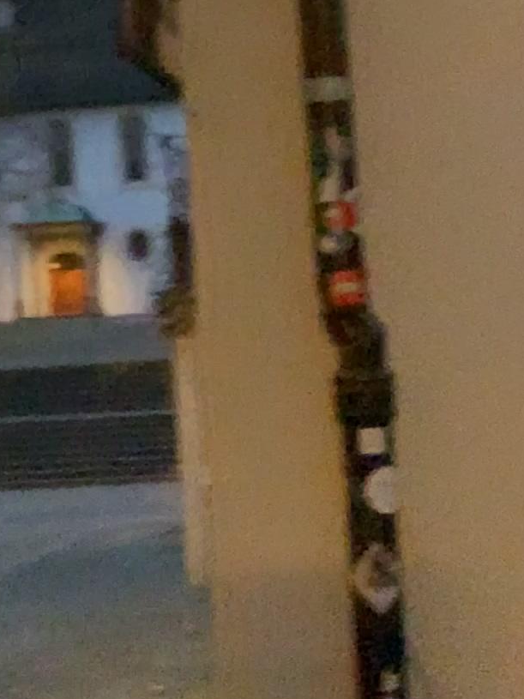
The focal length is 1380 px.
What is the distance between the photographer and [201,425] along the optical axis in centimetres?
285

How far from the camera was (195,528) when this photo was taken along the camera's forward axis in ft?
9.40

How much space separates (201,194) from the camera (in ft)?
9.41

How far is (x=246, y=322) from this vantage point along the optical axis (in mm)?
2835

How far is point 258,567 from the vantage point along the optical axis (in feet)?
9.33

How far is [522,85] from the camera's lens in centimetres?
283

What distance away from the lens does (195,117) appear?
2.87 metres

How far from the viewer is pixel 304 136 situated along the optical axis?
2791 mm

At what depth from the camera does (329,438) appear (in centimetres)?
284
